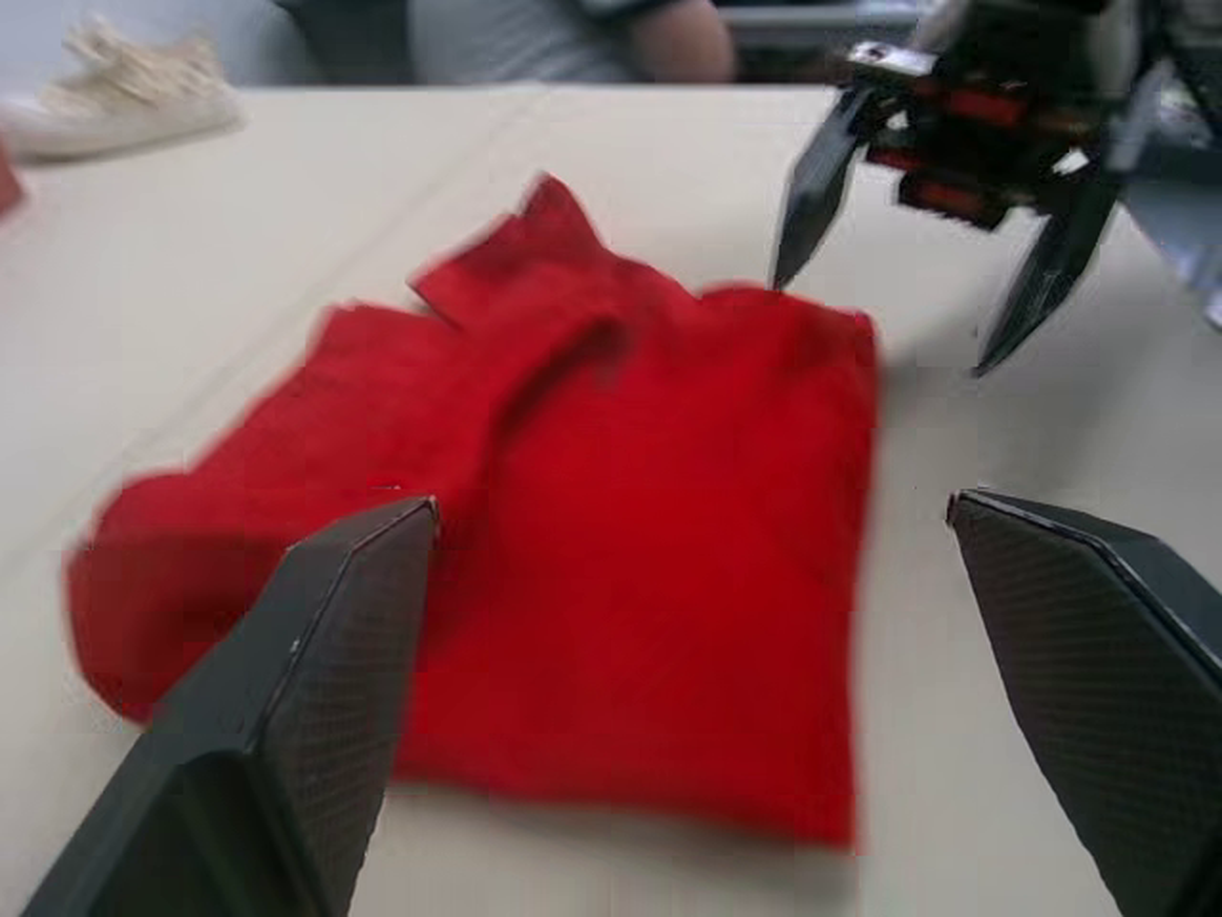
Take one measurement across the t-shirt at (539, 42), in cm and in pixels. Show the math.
Real size ≈ 25.8 cm
Endpoints: (411, 42), (627, 42)
Size in the image = 627 − 411 = 216 px
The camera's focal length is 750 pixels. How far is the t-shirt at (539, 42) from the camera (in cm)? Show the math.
Depth = focal length × real size / size in the image = 750 × 25.8 / 216 = 89.6 cm
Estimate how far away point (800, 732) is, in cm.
16.1
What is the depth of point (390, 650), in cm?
7.9
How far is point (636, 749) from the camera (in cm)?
16.0
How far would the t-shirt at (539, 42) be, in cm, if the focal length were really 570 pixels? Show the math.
Depth = focal length × real size / size in the image = 570 × 25.8 / 216 = 68.1 cm
